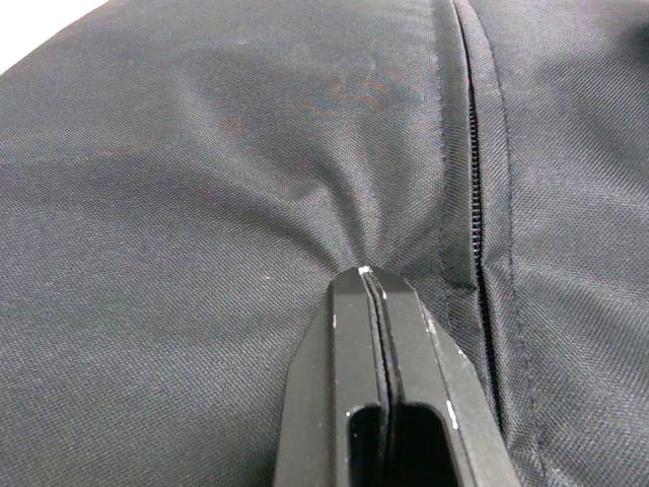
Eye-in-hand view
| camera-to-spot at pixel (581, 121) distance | 0.118m. |
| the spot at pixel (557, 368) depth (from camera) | 0.081m. |
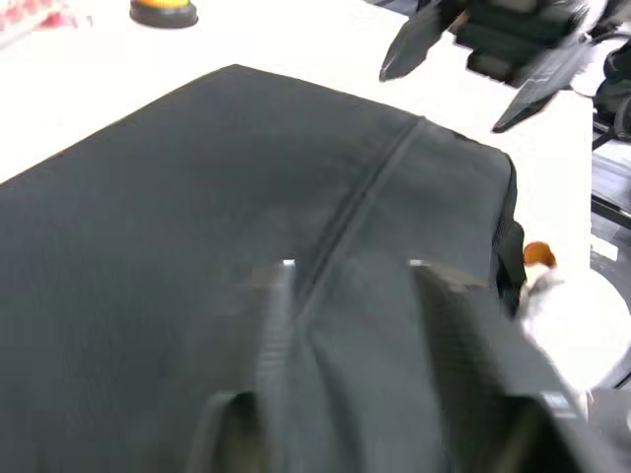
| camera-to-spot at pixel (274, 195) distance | 0.250m. |
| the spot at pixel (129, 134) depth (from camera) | 0.281m. |
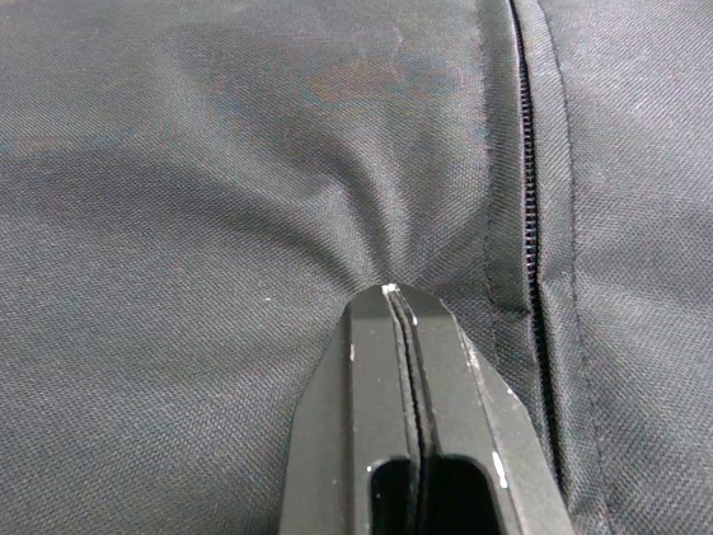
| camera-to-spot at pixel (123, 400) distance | 0.086m. |
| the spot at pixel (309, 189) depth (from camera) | 0.114m. |
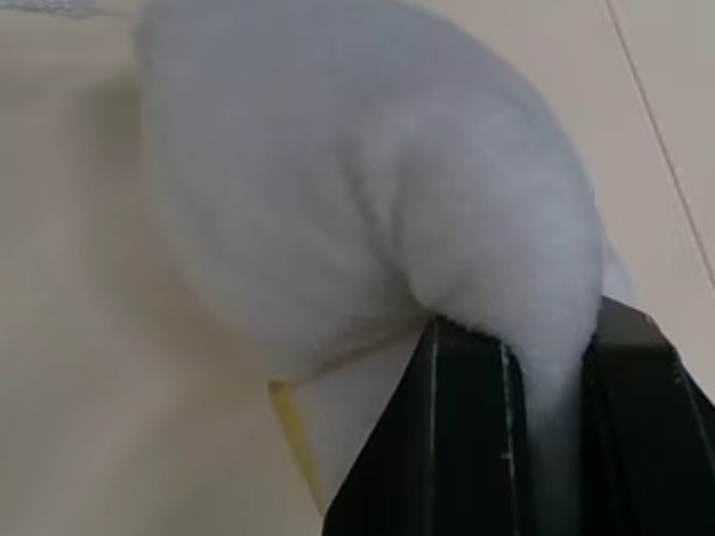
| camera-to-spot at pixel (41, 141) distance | 0.132m. |
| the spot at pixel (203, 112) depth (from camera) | 0.106m. |
